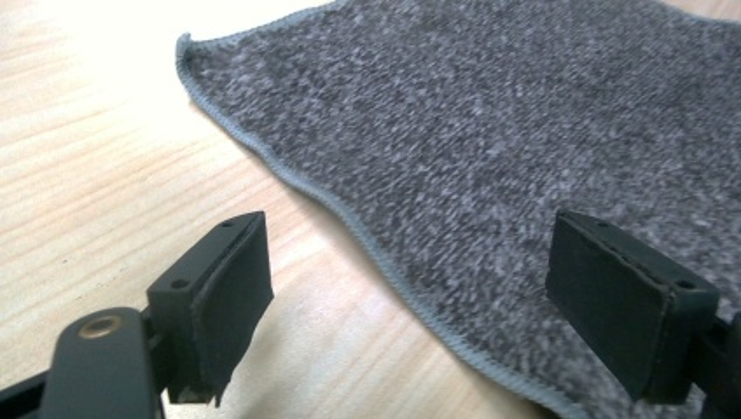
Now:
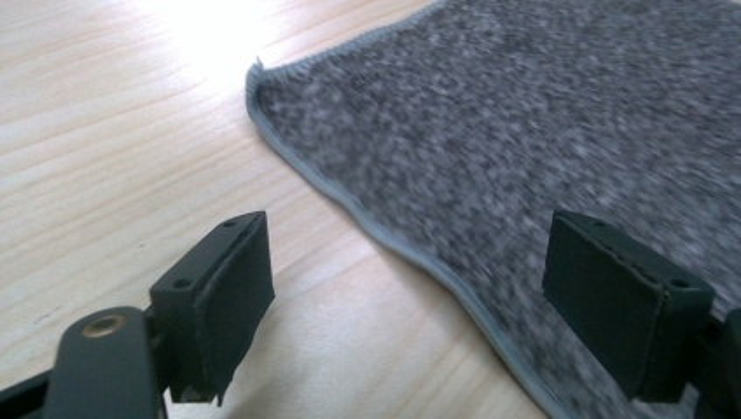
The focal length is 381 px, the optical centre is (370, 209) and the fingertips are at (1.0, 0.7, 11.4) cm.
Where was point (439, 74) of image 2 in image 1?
[358, 47]
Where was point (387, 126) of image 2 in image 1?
[304, 89]
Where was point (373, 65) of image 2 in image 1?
[298, 39]
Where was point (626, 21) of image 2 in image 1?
[538, 7]
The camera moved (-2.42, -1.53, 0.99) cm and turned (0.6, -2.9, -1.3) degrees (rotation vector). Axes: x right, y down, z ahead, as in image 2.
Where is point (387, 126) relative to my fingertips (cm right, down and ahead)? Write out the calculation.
Match in image 1: (304, 89)
Lens distortion: small
Corrected for the turn = (304, 89) rotated by (-0.6, 2.9, 1.3) degrees = (327, 93)
Parallax in x = 327 − 387 = -60 px
Pixels from centre = 327 − 370 = -43 px
Depth = (focal length × move right − pixels from centre × move ahead) ÷ parallax = (381 × (-2.42) − (-43) × 0.99) ÷ (-60) = (-922.02 − (-42.57)) ÷ (-60) = -879.45 ÷ (-60) = 14.7 cm
Right of the camera = (x − centre x) × depth ÷ focal length = (387 − 370) × 14.7 ÷ 381 = 0.7 cm
Down from the camera = (y − centre y) × depth ÷ focal length = (126 − 209) × 14.7 ÷ 381 = -3.2 cm
From the fingertips = (right, down, depth) − fingertips = (0.7, -3.2, 14.7) − (1.0, 0.7, 11.4) = (-0.3, -3.9, 3.3) cm
Is that point where the fingertips would close? no
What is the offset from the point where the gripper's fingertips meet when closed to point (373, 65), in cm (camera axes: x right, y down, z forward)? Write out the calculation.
Match in image 1: (298, 39)
Lens distortion: small
Corrected for the turn = (298, 39) rotated by (-0.6, 2.9, 1.3) degrees = (322, 44)
Parallax in x = 322 − 373 = -51 px
Pixels from centre = 322 − 370 = -48 px
Depth = (focal length × move right − pixels from centre × move ahead) ÷ parallax = (381 × (-2.42) − (-48) × 0.99) ÷ (-51) = (-922.02 − (-47.52)) ÷ (-51) = -874.5 ÷ (-51) = 17.1 cm
Right of the camera = (x − centre x) × depth ÷ focal length = (373 − 370) × 17.1 ÷ 381 = 0.1 cm
Down from the camera = (y − centre y) × depth ÷ focal length = (65 − 209) × 17.1 ÷ 381 = -6.5 cm
From the fingertips = (right, down, depth) − fingertips = (0.1, -6.5, 17.1) − (1.0, 0.7, 11.4) = (-0.9, -7.2, 5.7) cm
Is that point where the fingertips would close? no
